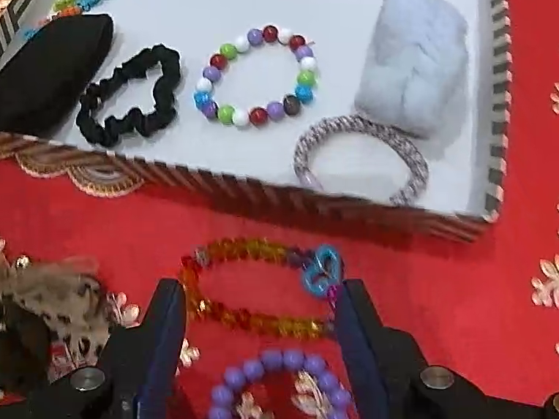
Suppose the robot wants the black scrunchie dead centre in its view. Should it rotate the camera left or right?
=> Left.
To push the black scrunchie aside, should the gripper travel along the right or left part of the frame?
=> Left.
